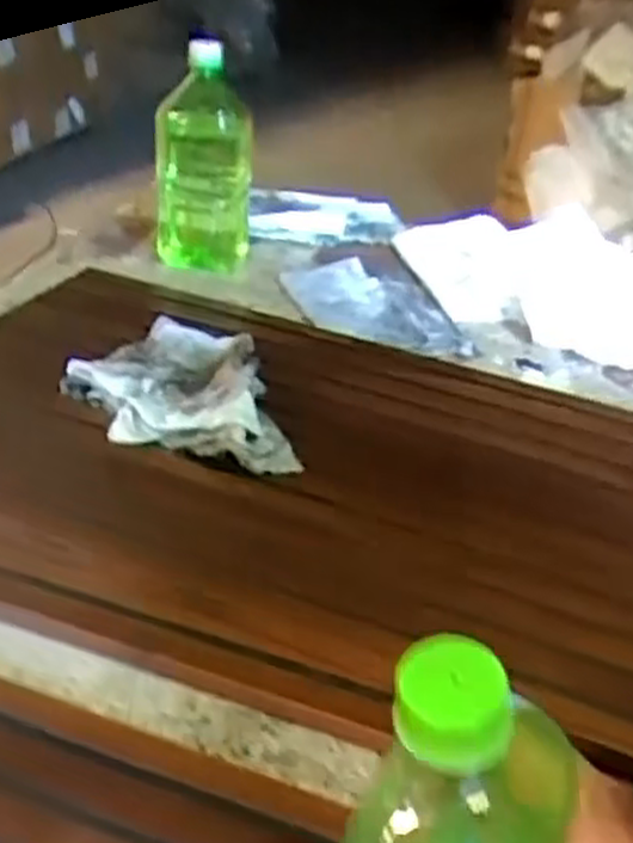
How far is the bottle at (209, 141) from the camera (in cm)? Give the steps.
Endpoints: (203, 37), (203, 270)
Actual size: about 23.3 cm
Size in pixels = 270 - 37 = 233 px
Focal length: about 930 px
Distance from the camera = focal length * actual size / size in pixels = 930 * 23.3 / 233 = 93.0 cm
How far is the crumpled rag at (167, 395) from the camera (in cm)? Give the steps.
Endpoints: (62, 390), (289, 441)
Actual size: about 17.4 cm
Size in pixels = sqrt((289 - 62)^2 + (441 - 390)^2) = 233 px
Distance from the camera = focal length * actual size / size in pixels = 930 * 17.4 / 233 = 69.5 cm
